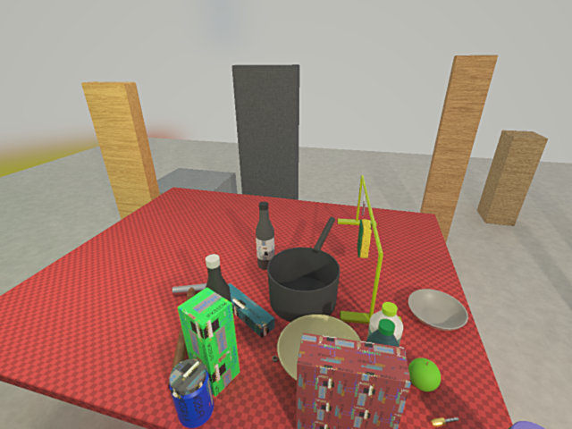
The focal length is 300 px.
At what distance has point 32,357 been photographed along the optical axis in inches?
28.25

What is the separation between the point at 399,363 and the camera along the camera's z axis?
0.47m

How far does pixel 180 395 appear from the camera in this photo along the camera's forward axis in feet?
1.74

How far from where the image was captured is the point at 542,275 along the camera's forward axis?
6.757 feet

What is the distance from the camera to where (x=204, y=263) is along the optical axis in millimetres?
1044

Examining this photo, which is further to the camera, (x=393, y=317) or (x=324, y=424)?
(x=393, y=317)

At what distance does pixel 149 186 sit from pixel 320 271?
3.468 feet

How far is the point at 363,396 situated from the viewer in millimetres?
480

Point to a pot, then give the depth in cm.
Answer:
(304, 277), 96.5 cm

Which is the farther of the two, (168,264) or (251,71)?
(251,71)

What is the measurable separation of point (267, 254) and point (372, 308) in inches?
14.31

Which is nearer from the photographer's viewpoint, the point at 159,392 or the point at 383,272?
the point at 159,392

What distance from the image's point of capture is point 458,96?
1.89 m

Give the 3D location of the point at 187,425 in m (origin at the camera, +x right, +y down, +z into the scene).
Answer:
(-0.186, 0.398, 0.568)

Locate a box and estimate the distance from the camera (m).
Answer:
(211,336), 0.563 m

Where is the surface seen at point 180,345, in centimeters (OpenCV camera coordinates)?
(-24.8, 31.0, 71.3)

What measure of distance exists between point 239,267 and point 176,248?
0.917 feet

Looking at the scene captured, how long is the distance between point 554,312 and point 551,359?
0.41 meters

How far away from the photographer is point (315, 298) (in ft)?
2.49

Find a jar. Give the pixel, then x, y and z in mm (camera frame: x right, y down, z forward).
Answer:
[191, 392], at (-166, 314, 531)
